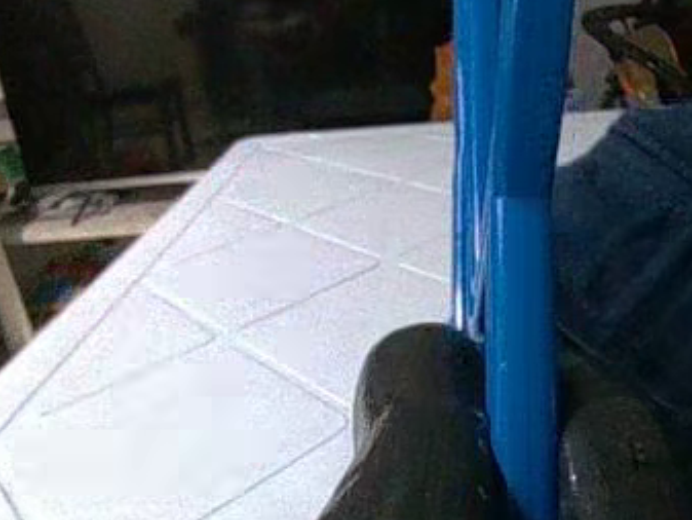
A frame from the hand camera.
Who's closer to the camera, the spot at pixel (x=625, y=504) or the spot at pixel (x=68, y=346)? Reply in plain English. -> When the spot at pixel (x=625, y=504) and the spot at pixel (x=68, y=346) are compared by distance to the camera, the closer is the spot at pixel (x=625, y=504).
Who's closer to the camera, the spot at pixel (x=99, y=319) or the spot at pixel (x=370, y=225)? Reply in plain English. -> When the spot at pixel (x=99, y=319) and the spot at pixel (x=370, y=225) are compared by distance to the camera, the closer is the spot at pixel (x=99, y=319).
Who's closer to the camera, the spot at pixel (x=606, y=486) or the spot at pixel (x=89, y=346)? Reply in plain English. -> When the spot at pixel (x=606, y=486) and the spot at pixel (x=89, y=346) are compared by distance to the camera, the closer is the spot at pixel (x=606, y=486).
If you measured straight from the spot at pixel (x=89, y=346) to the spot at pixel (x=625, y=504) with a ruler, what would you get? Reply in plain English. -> The spot at pixel (x=89, y=346) and the spot at pixel (x=625, y=504) sit about 39.3 cm from each other.
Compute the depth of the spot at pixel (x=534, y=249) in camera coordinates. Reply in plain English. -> The spot at pixel (x=534, y=249) sits 7.4 cm from the camera.
